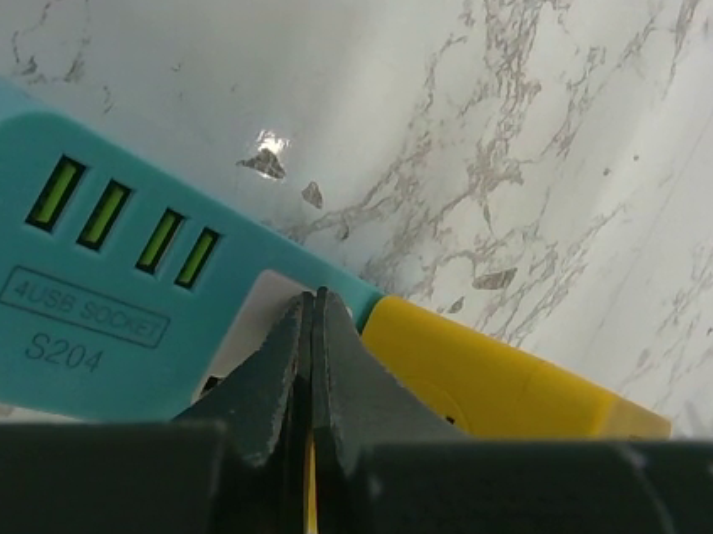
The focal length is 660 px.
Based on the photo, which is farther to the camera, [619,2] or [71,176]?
[619,2]

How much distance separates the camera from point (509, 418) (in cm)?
15.7

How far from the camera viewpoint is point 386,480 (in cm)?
3.4

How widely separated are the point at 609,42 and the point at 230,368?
188 millimetres

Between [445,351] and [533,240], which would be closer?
[445,351]

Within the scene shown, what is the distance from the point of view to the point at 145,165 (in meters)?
0.110

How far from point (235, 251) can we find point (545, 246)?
0.581 ft

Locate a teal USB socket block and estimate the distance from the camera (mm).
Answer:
[5,277], 101 mm

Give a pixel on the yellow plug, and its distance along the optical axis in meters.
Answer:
(494,386), 0.160 meters

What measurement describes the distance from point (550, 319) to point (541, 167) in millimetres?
85

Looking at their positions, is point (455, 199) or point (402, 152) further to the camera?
point (455, 199)

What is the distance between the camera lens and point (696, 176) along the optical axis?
0.346 meters

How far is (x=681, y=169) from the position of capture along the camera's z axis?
0.329m

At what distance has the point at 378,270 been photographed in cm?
21.3

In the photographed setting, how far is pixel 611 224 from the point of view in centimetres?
30.6

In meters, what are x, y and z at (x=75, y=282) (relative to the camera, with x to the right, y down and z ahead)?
(-0.047, 0.003, 0.109)

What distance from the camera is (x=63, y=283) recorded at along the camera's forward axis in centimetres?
10.8

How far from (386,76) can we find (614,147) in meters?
0.139

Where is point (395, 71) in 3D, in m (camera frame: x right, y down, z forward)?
(0.011, -0.054, 0.181)
